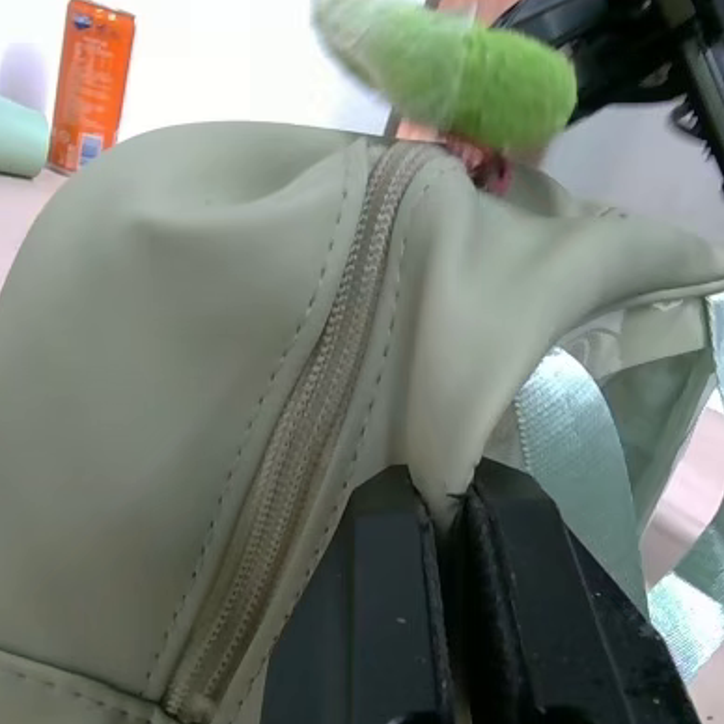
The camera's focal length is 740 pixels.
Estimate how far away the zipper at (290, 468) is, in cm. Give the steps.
Real span ≈ 8.9 cm
Edge pixels: (191, 721), (418, 145)
Span in pixels = √((418 - 191)² + (721 - 145)²) = 619 px
Distance from the camera = focal length × real span / span in pixels = 740 × 8.9 / 619 = 10.6 cm
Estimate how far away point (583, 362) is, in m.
0.118
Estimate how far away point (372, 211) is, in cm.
10.1
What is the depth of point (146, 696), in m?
0.105
